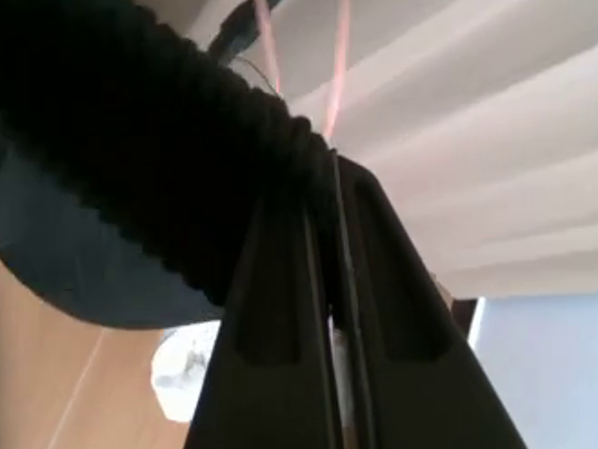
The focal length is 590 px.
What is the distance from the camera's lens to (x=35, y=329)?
114.7cm

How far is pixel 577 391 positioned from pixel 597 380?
0.150 ft

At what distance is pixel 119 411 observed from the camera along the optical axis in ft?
3.934

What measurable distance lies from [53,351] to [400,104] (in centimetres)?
81.3

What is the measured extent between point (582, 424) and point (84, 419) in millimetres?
975

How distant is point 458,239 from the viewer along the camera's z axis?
133.5cm

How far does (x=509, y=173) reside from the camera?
0.998 m

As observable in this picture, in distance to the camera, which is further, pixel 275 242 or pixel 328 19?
pixel 328 19

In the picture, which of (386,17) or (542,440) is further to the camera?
(542,440)

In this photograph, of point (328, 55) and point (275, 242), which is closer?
point (275, 242)

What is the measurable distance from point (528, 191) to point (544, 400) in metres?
0.500

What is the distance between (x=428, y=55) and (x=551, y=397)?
2.694ft

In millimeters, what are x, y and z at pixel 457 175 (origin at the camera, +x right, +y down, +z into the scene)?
(280, -88, 1064)

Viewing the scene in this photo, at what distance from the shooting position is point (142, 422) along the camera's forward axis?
3.995 ft

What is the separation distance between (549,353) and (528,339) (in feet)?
0.234

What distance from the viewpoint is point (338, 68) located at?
863 mm

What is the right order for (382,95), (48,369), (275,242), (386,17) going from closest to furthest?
(275,242) → (386,17) → (382,95) → (48,369)

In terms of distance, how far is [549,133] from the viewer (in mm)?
861

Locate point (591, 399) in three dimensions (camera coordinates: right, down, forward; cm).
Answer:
(56.8, 33.9, 118.5)

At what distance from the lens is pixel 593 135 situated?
0.831 meters

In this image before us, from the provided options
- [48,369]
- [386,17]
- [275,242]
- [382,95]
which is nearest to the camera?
[275,242]

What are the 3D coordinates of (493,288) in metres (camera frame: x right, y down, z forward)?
(0.473, 0.154, 1.473)

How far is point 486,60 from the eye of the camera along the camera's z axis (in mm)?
773
